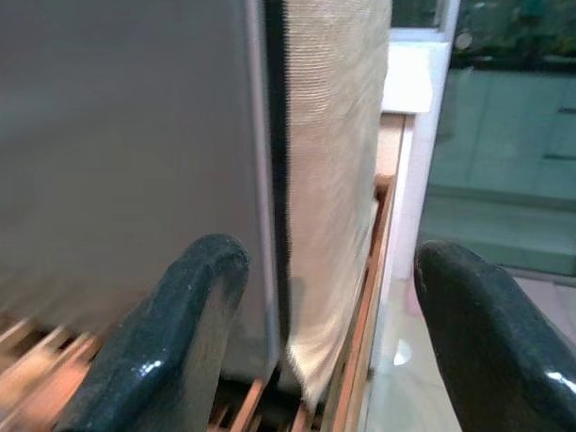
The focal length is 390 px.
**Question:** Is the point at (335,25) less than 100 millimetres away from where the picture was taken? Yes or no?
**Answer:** no

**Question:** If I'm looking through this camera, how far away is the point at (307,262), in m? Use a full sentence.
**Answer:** In this image, the depth of the point at (307,262) is roughly 0.251 metres.

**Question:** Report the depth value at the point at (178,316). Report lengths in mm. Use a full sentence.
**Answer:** The point at (178,316) sits 63 millimetres from the camera.

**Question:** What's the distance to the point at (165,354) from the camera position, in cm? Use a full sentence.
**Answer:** The camera sees the point at (165,354) at a depth of 5.7 centimetres.

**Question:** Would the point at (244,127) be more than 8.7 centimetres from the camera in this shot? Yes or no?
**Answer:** yes

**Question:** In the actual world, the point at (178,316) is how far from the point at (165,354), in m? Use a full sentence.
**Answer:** The distance separating the point at (178,316) and the point at (165,354) is roughly 0.007 metres.

